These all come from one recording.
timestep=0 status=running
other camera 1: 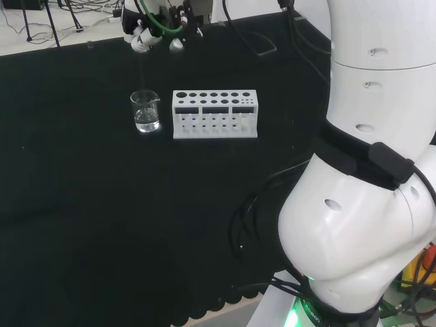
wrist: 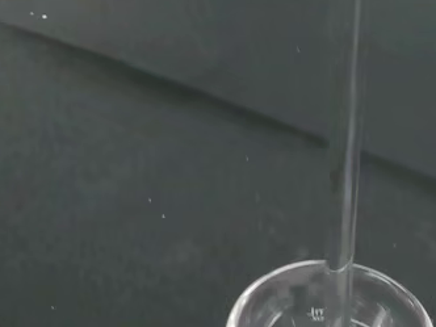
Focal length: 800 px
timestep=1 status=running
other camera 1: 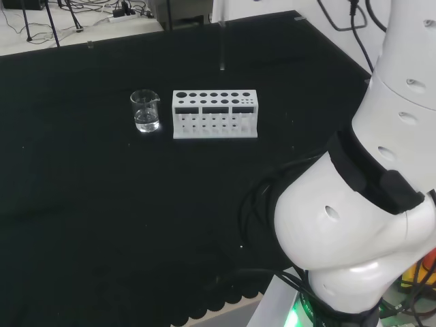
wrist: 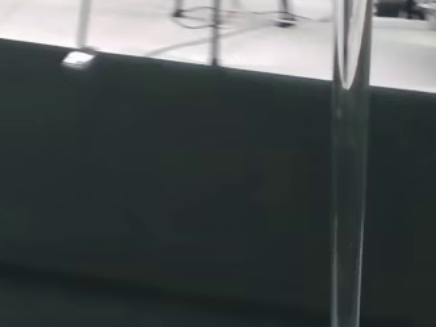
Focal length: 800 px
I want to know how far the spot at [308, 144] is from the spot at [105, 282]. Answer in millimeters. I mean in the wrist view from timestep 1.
248 millimeters
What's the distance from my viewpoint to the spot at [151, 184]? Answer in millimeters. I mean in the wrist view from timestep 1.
683 millimeters
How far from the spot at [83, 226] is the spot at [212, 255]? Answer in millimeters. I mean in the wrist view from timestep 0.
72 millimeters
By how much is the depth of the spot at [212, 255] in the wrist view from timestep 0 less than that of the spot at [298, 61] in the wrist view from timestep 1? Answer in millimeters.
1965 millimeters
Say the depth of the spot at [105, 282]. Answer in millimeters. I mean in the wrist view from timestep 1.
586 millimeters
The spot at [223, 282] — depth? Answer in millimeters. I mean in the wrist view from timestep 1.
588 millimeters
